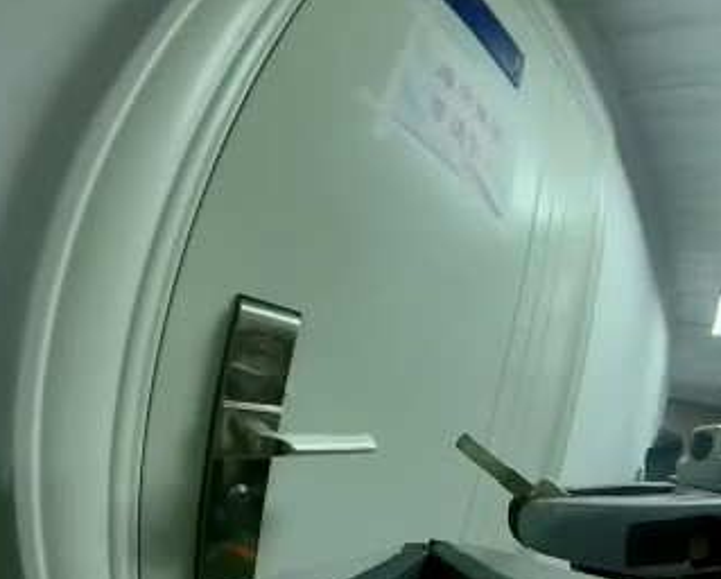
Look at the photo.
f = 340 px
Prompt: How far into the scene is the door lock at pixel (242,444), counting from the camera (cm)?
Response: The depth is 31.4 centimeters.

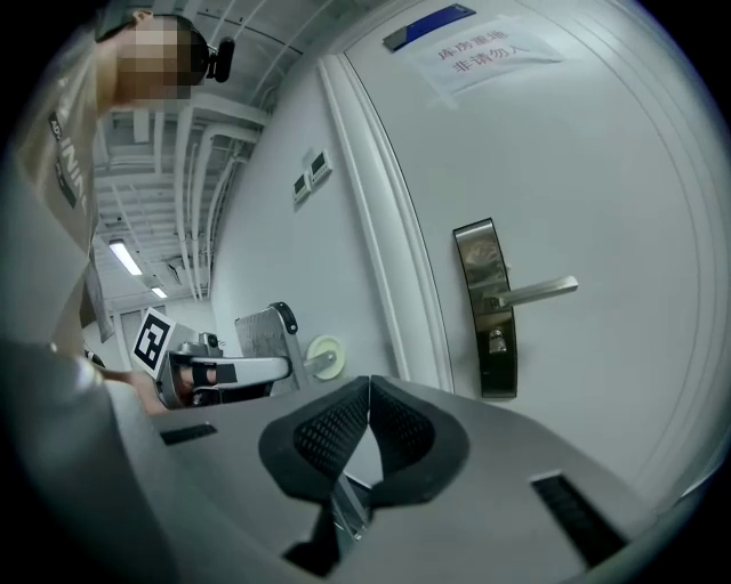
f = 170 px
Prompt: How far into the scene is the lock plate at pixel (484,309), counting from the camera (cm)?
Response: The depth is 26.3 centimeters.

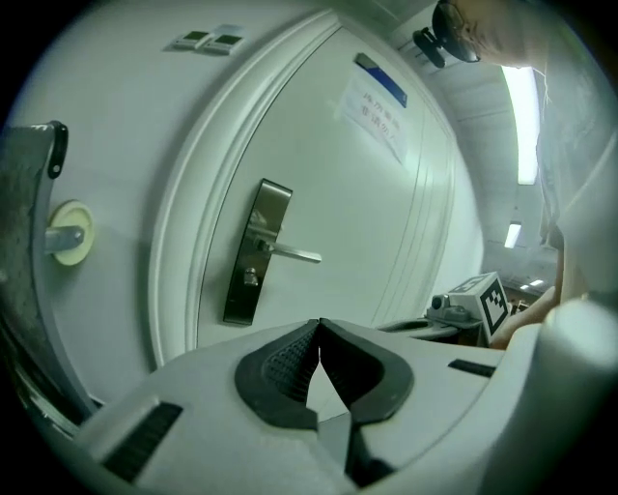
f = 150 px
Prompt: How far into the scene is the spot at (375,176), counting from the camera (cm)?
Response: The depth is 40.6 centimeters.

